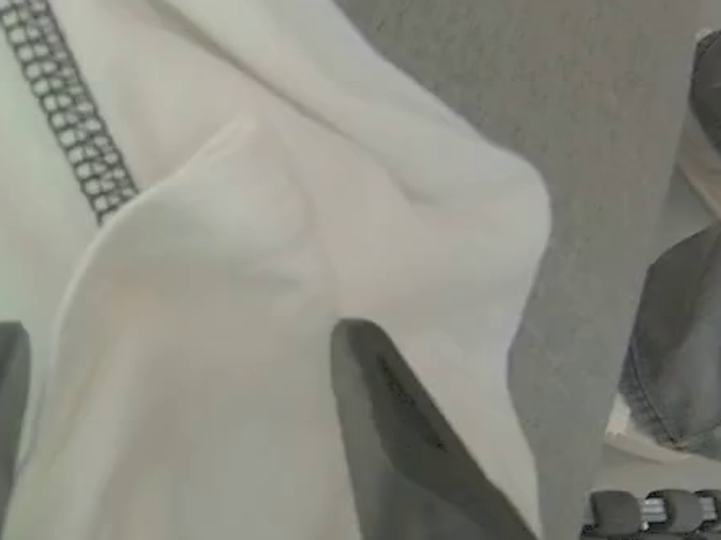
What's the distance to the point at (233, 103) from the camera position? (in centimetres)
It's 13.0 cm away.
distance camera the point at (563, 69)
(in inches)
Depth: 7.7 in.
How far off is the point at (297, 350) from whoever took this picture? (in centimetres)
12.8 cm.
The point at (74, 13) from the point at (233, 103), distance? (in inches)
It's about 1.2 in.
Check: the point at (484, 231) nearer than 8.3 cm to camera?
No.
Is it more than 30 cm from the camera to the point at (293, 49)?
No.
